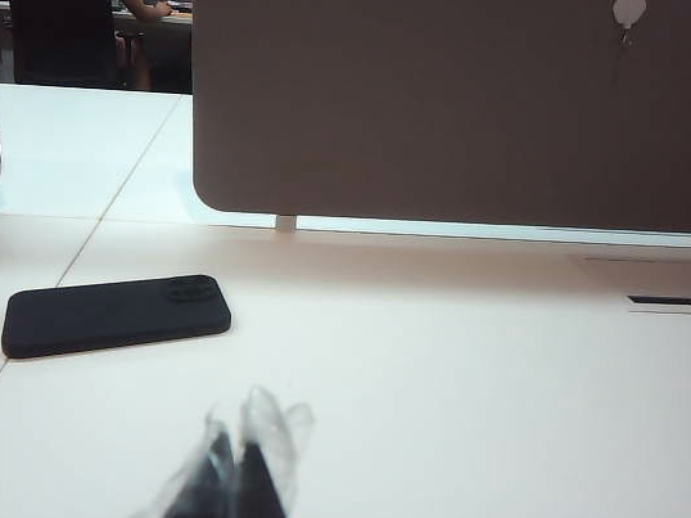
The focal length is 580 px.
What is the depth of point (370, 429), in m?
0.36
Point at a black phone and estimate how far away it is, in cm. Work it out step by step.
Pixel: (76, 319)
Endpoints: (4, 327), (223, 300)
Span in the image = √((223 − 4)² + (327 − 300)²) = 221 px
True span ≈ 15.9 cm
Depth = focal length × true span / span in the image = 580 × 15.9 / 221 = 41.7 cm
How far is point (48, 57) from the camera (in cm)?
273.4
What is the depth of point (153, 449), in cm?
33.6
